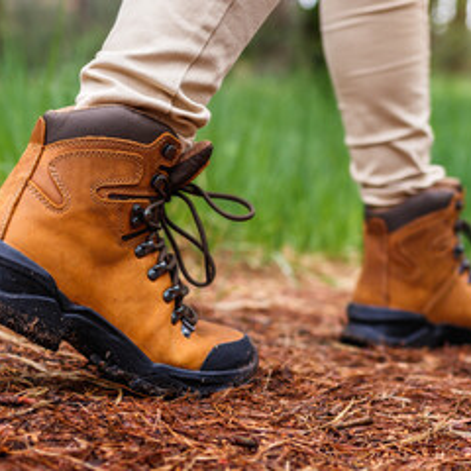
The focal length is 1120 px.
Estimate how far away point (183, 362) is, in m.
1.023
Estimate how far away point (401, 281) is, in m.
1.402
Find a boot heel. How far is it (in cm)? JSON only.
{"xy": [6, 289], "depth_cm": 93.4}
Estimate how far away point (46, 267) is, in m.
0.959
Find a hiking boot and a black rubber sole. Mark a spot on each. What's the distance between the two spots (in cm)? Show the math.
Hiking boot: at (104, 252), depth ≈ 99.3 cm
Black rubber sole: at (69, 320), depth ≈ 97.7 cm
Gap across the image ≈ 6.6 cm
Depth gap = 99.3 - 97.7 = 1.6 cm
Straight-line distance = √(gap across the image² + depth gap²) = √(6.6² + 1.6²) = 6.8 cm
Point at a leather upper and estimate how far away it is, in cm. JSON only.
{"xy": [95, 222], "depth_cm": 98.4}
